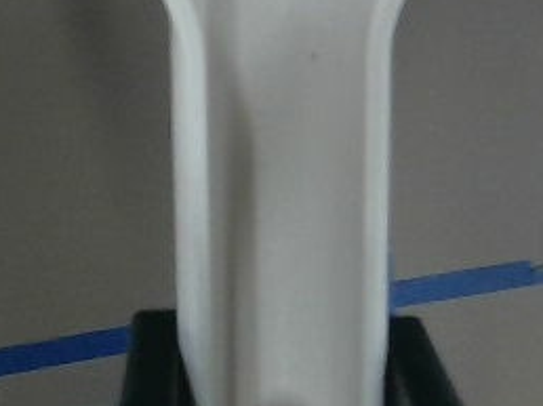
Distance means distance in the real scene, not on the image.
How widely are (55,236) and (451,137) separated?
13.1 centimetres

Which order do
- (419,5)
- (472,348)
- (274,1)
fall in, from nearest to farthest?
(274,1) → (419,5) → (472,348)

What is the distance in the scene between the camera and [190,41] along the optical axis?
0.137 meters

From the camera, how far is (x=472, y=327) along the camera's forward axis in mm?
339

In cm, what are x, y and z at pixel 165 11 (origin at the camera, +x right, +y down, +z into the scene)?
(-3.2, -5.9, 29.3)

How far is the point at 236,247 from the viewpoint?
0.151 m

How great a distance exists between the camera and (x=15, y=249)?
0.995ft

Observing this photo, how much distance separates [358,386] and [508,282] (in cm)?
20.2

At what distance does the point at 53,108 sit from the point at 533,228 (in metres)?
0.164

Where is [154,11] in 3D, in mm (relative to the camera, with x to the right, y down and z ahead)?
(-36, -58, 292)

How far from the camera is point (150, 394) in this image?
124 millimetres

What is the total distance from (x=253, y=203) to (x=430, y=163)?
7.10 inches

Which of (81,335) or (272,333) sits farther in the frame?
(81,335)

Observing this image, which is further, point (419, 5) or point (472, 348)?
point (472, 348)

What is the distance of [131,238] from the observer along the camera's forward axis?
1.012ft

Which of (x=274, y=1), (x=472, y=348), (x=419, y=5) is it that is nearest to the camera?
(x=274, y=1)

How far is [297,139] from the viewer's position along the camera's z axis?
149mm

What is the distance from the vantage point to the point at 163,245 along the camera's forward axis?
1.022 ft

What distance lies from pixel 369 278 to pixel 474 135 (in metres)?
0.187

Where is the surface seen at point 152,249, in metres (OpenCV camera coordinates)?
(-0.038, 0.015, 0.311)

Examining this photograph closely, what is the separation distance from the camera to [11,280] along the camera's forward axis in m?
0.306

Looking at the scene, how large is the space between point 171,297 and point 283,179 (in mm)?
174
